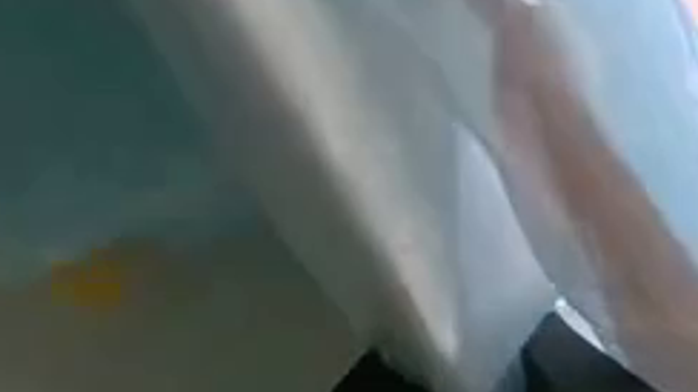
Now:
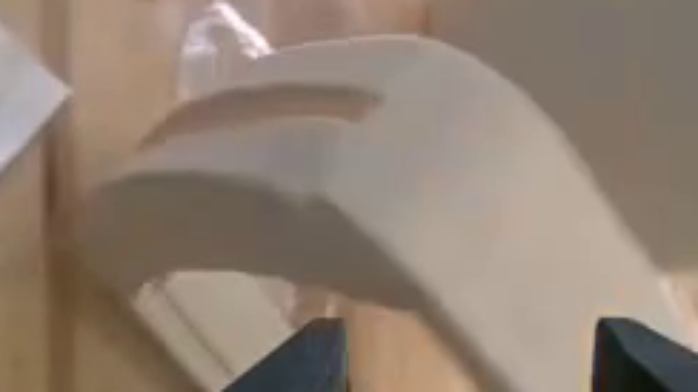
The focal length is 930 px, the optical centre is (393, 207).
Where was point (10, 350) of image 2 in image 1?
out of view
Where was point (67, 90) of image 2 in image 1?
out of view
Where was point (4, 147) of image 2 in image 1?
out of view
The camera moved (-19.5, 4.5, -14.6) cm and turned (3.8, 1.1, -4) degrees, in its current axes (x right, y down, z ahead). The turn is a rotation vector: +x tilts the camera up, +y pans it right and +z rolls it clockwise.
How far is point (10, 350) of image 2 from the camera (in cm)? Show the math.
In image 1: out of view, so can't triangulate
Estimated depth ≈ 27.8 cm
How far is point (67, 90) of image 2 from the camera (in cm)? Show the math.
In image 1: out of view, so can't triangulate
Estimated depth ≈ 29.9 cm
